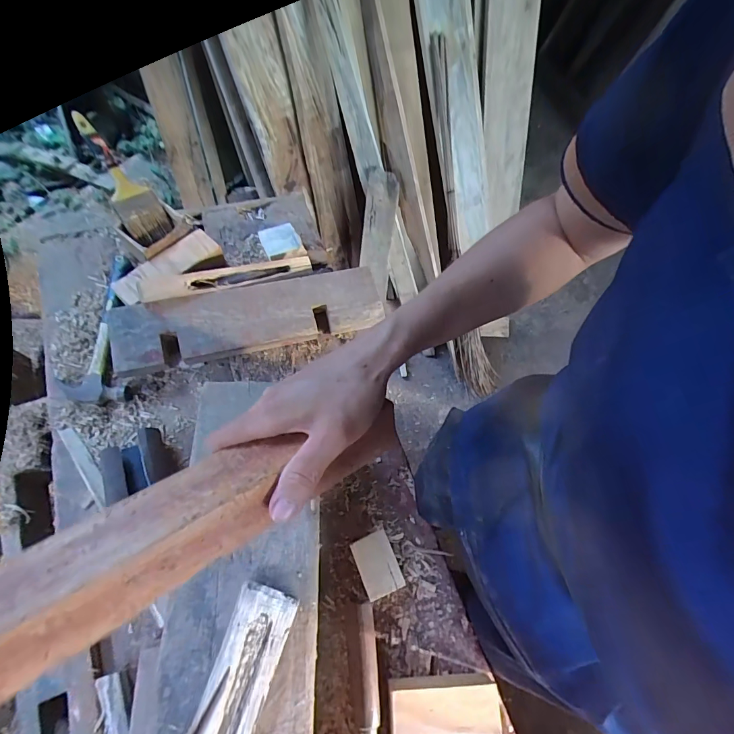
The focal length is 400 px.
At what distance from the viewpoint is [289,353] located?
0.677 m

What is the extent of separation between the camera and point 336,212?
1.209 m

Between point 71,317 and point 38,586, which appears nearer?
point 38,586

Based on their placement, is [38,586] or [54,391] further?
[54,391]

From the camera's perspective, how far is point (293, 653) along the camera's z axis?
15.52 inches

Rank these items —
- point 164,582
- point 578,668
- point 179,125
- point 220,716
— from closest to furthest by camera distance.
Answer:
point 164,582
point 578,668
point 220,716
point 179,125

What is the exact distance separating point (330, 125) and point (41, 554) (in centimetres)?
112.1

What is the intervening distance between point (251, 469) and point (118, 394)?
47.2 centimetres

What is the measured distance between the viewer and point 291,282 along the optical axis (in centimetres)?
67.4

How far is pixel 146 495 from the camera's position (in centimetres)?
23.3

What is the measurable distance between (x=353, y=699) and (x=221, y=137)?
1.281m

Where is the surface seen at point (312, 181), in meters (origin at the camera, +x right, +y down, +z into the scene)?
(-0.151, -0.514, 1.102)

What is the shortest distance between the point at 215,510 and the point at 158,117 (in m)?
1.161

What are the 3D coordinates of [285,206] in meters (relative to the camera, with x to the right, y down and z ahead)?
(-0.166, -0.326, 0.803)

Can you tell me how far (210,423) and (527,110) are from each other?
1360mm

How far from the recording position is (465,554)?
362mm

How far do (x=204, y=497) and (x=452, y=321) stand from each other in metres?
0.206

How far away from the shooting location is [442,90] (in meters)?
1.142

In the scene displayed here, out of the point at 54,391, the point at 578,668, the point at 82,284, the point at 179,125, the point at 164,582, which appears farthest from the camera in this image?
the point at 179,125

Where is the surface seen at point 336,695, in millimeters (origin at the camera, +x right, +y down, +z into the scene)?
(-38, 406, 490)

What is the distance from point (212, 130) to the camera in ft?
3.558

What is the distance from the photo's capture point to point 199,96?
0.998 m

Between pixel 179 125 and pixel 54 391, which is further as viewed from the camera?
pixel 179 125
